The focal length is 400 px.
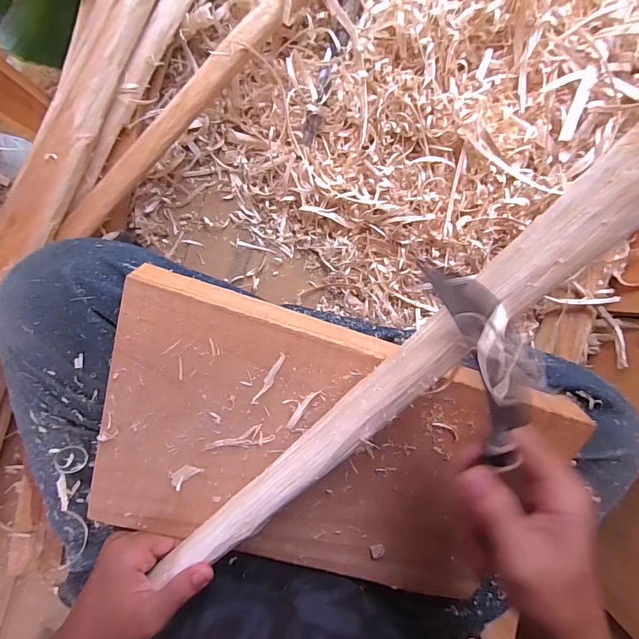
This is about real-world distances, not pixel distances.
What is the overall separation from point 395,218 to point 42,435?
15.89 inches

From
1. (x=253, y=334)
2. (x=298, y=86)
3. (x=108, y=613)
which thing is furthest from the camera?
(x=298, y=86)

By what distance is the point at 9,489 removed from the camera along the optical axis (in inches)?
20.05

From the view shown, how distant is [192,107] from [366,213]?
8.59 inches

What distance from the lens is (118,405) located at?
0.268 m

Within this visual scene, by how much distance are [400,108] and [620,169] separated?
1.105 feet

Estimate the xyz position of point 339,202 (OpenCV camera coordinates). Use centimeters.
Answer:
(2.3, -14.0, 47.5)

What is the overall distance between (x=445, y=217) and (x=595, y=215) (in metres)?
0.319

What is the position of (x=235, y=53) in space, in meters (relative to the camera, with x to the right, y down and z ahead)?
(-0.086, -0.272, 0.408)

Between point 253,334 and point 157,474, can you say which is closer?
point 253,334

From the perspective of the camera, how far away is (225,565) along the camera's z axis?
0.333m

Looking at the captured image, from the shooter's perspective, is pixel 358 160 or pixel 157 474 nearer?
pixel 157 474

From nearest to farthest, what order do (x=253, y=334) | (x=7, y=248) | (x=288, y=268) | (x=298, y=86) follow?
(x=253, y=334) → (x=7, y=248) → (x=298, y=86) → (x=288, y=268)

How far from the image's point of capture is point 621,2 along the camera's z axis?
443 millimetres

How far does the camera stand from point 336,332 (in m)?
0.266

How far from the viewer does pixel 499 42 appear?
47.1 centimetres

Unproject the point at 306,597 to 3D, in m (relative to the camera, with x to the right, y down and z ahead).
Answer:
(-0.010, 0.217, 0.311)

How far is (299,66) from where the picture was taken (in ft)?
1.456

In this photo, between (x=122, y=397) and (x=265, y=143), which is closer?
(x=122, y=397)

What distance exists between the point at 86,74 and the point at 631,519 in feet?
2.209

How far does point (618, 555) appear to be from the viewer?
0.374 m

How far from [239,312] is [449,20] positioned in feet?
1.340

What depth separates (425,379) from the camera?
0.209m
